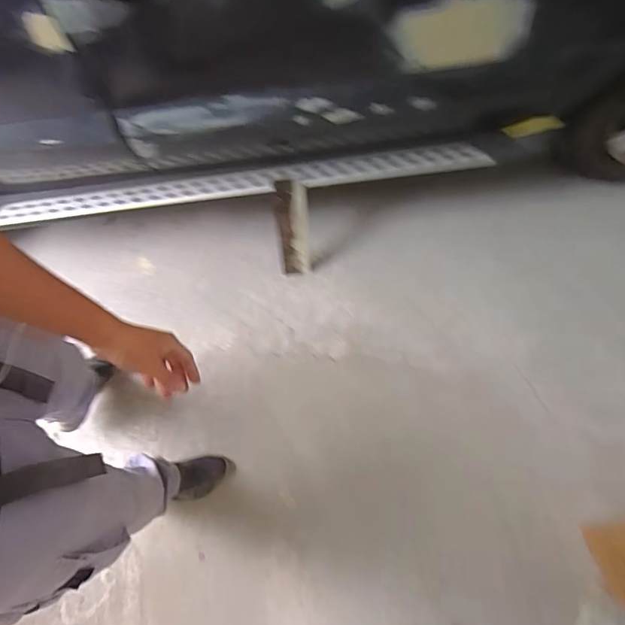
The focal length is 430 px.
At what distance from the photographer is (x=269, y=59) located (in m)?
1.02

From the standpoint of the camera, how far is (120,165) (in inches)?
43.55

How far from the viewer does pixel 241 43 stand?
3.270 feet

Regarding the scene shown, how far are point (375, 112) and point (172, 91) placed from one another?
679mm

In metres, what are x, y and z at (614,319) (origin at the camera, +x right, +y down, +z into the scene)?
(0.915, 0.004, 1.392)

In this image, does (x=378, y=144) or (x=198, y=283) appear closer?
(x=378, y=144)

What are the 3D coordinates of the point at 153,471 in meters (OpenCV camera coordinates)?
(-0.390, 0.376, 1.084)

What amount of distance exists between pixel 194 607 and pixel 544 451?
0.94 m

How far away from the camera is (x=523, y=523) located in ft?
3.70

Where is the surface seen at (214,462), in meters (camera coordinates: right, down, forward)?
(-0.266, 0.385, 1.195)

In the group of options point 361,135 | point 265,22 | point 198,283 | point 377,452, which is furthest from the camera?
point 198,283

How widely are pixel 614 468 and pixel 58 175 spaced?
160.3 cm

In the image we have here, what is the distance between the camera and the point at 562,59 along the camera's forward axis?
938mm

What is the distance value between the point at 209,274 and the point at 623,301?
4.320ft

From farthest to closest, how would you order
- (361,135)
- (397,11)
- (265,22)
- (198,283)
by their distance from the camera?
(198,283) > (361,135) > (265,22) > (397,11)

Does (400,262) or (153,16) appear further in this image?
(400,262)

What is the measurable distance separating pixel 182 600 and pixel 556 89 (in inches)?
62.08

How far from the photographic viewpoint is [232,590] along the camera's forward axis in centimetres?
116.0

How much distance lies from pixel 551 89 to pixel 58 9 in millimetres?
1104

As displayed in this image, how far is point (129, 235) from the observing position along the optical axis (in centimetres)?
146.0

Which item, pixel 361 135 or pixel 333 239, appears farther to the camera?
pixel 333 239

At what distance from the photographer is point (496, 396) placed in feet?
4.03

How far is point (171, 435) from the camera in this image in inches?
50.43
